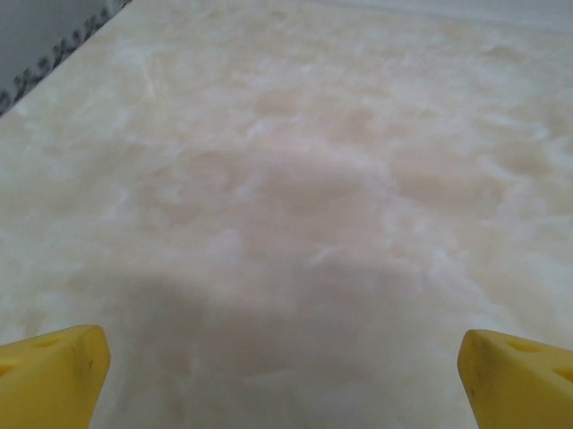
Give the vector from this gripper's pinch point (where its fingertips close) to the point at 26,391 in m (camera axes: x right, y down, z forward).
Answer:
(-0.049, -0.001, -0.027)

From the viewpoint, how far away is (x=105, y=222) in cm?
18.9

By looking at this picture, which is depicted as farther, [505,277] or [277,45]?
[277,45]

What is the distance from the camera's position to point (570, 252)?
0.627 ft

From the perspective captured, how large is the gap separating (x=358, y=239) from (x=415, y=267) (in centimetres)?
3.3

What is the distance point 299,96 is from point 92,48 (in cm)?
18.7

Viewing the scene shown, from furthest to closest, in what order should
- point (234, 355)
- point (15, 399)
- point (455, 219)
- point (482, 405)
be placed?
point (455, 219)
point (234, 355)
point (482, 405)
point (15, 399)

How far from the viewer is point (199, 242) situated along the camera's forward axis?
18.5cm

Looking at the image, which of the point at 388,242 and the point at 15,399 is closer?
the point at 15,399

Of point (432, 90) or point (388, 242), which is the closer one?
point (388, 242)

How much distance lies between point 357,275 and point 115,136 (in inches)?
6.98

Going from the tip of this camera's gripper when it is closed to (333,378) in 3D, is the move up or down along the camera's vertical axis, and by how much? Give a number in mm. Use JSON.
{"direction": "down", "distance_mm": 34}

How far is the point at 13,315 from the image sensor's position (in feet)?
0.52

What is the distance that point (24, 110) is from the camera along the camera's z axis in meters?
0.24

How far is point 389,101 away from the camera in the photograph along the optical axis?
0.27 metres

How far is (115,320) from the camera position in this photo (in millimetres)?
159

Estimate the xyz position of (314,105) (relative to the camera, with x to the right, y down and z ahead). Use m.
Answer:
(0.025, -0.084, 0.263)

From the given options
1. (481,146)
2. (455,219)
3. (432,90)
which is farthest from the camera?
(432,90)

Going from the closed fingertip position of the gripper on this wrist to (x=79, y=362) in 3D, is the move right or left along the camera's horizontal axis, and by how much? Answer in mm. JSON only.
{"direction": "left", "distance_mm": 49}

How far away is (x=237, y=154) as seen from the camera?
0.23 metres

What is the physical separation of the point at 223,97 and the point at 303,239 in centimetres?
13.8

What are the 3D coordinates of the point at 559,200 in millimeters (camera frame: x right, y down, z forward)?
(171, -10, 214)

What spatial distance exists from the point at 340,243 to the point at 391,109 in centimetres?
13.2

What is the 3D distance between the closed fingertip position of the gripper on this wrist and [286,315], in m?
0.07

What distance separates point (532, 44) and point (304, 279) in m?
0.35

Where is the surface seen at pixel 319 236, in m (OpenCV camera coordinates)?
(0.021, 0.010, 0.191)

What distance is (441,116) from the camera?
0.858 feet
